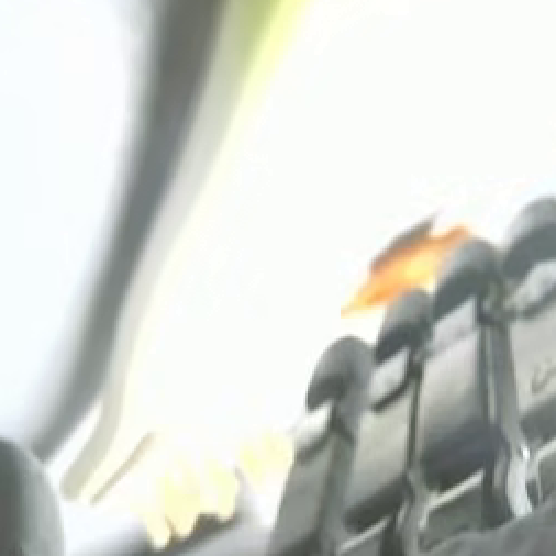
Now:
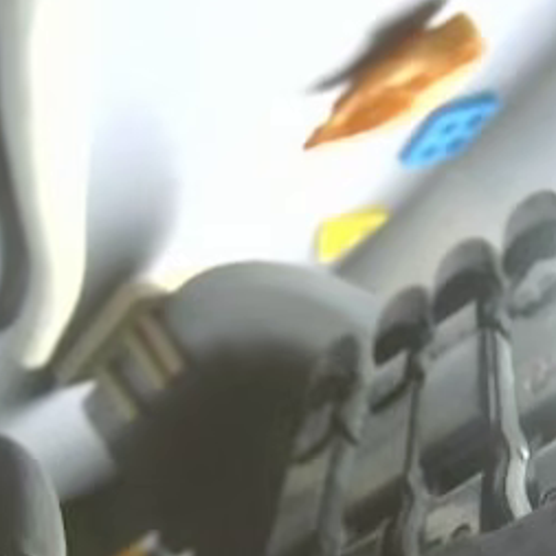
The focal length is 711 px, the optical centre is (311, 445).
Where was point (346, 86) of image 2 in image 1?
[365, 275]
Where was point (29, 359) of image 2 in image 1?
[71, 492]
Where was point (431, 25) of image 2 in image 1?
[436, 234]
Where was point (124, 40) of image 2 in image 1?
[217, 261]
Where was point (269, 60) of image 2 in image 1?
[314, 264]
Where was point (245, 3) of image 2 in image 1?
[308, 231]
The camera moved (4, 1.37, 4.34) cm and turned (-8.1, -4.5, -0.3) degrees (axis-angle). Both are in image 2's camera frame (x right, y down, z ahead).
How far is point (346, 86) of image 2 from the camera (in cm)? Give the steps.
In image 1: (365, 275)
Lens distortion: small
Without the rotation = (365, 275) rotated by (8.1, 4.5, 0.3) degrees = (427, 162)
Shift in x = 427 − 346 = 81 px
Pixels from centre = 427 − 311 = 116 px
Depth = (focal length × move right − pixels from centre × move ahead) ÷ shift = (711 × 4 − 116 × 4.34) ÷ 81 = (2844 − 503.44) ÷ 81 = 2340.56 ÷ 81 = 28.9 cm
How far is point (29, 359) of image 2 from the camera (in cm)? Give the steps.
In image 1: (71, 492)
Lens distortion: small
Without the rotation = (71, 492) rotated by (8.1, 4.5, 0.3) degrees = (132, 390)
Shift in x = 132 − 29 = 103 px
Pixels from centre = 132 − 311 = -179 px
Depth = (focal length × move right − pixels from centre × move ahead) ÷ shift = (711 × 4 − (-179) × 4.34) ÷ 103 = (2844 − (-776.86)) ÷ 103 = 3620.86 ÷ 103 = 35.2 cm
